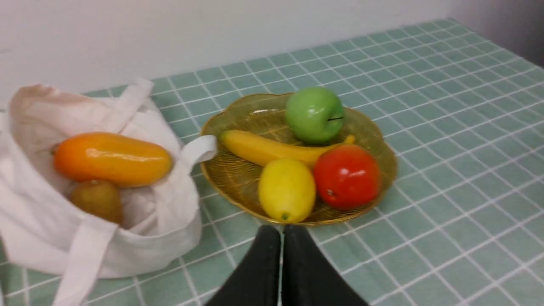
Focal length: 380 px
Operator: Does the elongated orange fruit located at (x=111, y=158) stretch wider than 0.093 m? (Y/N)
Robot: N
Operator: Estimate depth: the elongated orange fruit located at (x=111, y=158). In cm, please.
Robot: 39.0 cm
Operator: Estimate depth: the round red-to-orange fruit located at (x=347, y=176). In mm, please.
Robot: 411 mm
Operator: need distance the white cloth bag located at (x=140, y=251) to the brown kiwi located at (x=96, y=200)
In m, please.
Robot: 0.091 m
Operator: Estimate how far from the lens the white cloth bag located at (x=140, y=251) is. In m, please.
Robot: 0.318 m
